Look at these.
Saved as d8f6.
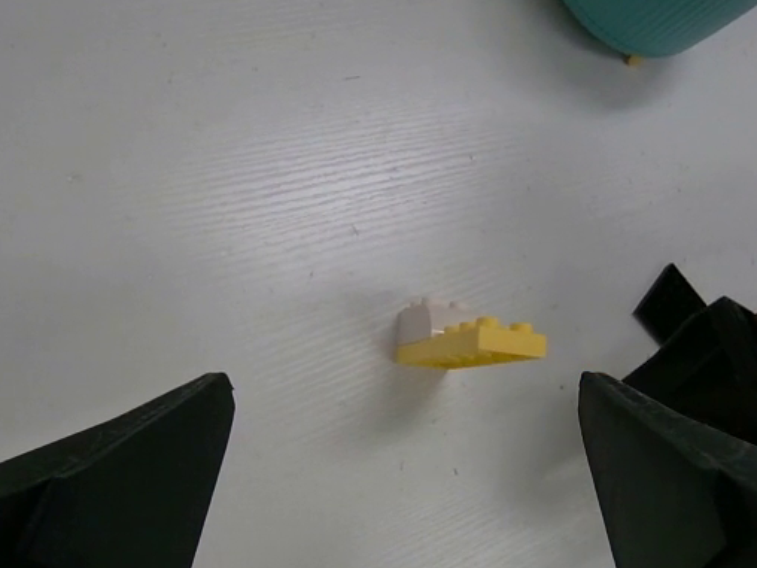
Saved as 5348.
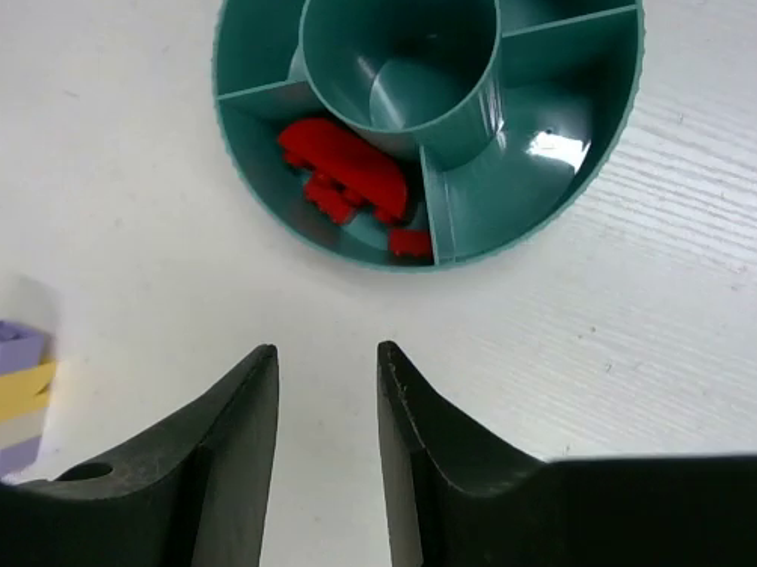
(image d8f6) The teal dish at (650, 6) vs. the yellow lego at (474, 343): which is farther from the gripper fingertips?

The teal dish.

